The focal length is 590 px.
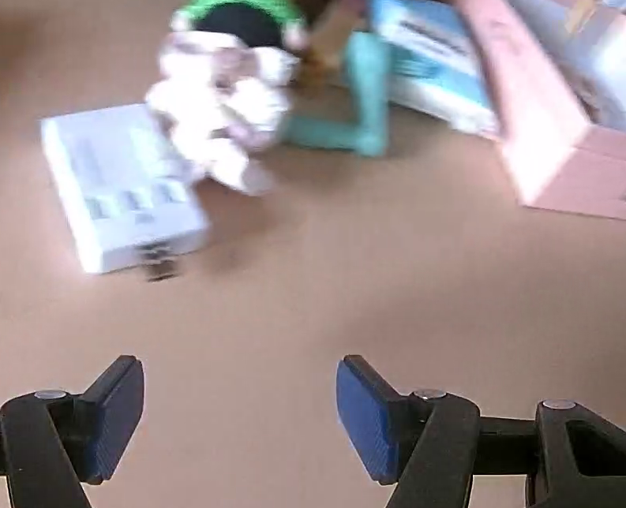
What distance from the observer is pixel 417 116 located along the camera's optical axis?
0.394m

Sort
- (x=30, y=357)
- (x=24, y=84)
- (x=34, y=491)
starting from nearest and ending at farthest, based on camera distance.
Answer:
(x=34, y=491) → (x=30, y=357) → (x=24, y=84)

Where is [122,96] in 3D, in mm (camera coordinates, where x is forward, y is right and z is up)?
(316, -108, 91)

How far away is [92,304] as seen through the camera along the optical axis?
0.779 ft

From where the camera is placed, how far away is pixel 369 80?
33.8 cm

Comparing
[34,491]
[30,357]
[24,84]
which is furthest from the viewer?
[24,84]

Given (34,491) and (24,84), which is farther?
(24,84)

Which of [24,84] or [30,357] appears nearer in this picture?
[30,357]

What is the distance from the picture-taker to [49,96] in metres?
0.297

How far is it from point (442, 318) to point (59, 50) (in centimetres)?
27.3

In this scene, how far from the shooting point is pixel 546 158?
35.4 cm

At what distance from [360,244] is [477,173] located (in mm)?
118

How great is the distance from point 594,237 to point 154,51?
12.84 inches

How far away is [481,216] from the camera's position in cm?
36.1

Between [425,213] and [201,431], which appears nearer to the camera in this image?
[201,431]

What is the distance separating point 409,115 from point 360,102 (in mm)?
62

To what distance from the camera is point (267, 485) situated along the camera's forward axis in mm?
220

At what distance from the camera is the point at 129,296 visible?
24.6 cm

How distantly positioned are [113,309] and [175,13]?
0.228 meters

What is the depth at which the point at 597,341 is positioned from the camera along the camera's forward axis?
34.0 cm

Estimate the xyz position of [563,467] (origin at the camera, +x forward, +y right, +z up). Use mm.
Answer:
(77, 37, -31)

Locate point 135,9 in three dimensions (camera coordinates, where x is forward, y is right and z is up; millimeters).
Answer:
(360, -117, 166)

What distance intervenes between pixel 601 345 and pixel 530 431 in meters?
0.287
